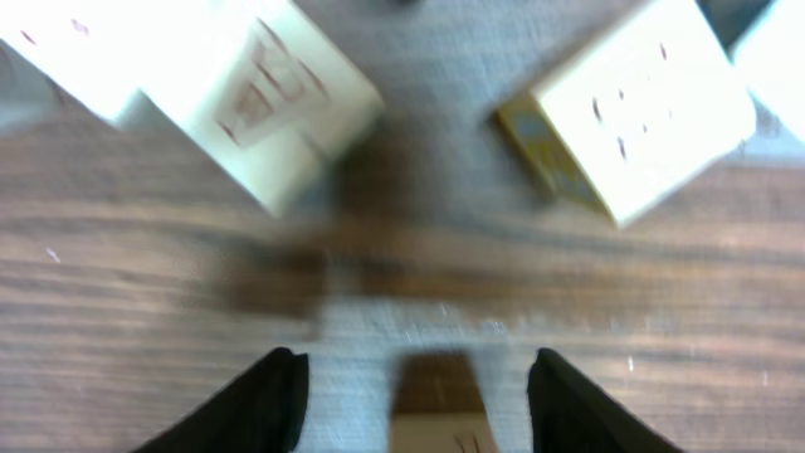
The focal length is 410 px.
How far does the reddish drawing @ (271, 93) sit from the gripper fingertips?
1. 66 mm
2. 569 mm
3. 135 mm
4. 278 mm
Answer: 1. 66 mm
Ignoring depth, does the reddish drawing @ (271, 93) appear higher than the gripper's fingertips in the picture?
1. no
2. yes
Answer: 2. yes
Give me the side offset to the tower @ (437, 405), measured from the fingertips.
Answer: Right: 11 mm
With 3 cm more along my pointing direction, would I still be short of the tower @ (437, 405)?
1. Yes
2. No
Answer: 2. No
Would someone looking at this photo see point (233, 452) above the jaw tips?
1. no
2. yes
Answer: 1. no
